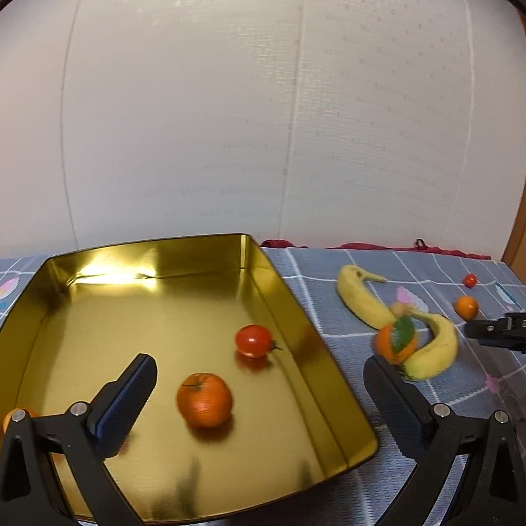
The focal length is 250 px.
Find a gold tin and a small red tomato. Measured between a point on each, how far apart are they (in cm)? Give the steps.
Gold tin: pixel (174, 300), depth ≈ 26.6 cm
Small red tomato: pixel (253, 340), depth ≈ 19.8 cm
Difference in the image plane ≈ 9.3 cm
Depth difference = 26.6 - 19.8 = 6.8 cm
Total distance = √(difference in the image plane² + depth difference²) = √(9.3² + 6.8²) = 11.5 cm
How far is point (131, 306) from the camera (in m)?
0.25
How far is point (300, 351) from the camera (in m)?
0.20
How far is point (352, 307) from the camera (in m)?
0.26
